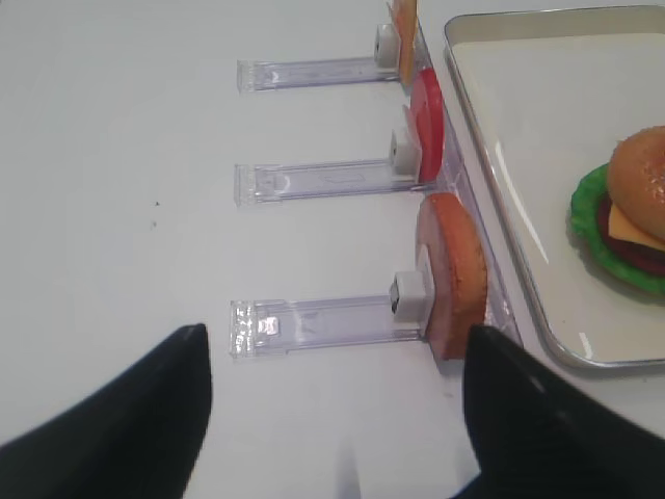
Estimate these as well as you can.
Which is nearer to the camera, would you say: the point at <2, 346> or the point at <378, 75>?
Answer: point at <2, 346>
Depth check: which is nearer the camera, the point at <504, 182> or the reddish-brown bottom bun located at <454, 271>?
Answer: reddish-brown bottom bun located at <454, 271>
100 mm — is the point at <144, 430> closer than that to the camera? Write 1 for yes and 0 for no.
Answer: 1
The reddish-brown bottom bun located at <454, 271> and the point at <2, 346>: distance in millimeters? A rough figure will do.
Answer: 300
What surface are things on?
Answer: The things are on a plain white surface.
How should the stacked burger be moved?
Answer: Keep it level and grip gently.
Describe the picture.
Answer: Burger-like pieces stand upright by white blocks on clear strips, next to a tray holding a stacked burger, with blurry dark gripper fingers in the foreground.
